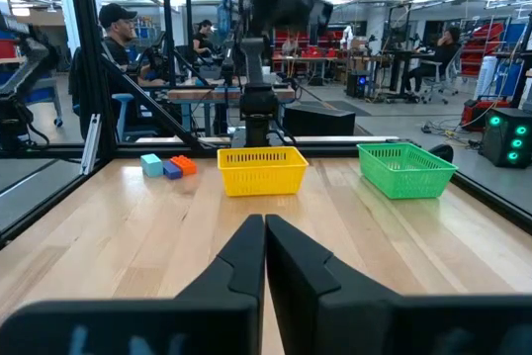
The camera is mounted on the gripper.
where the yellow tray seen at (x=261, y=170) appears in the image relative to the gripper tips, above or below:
above
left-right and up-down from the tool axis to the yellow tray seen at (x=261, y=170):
right: 3 cm; down: 12 cm
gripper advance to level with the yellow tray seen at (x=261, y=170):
41 cm
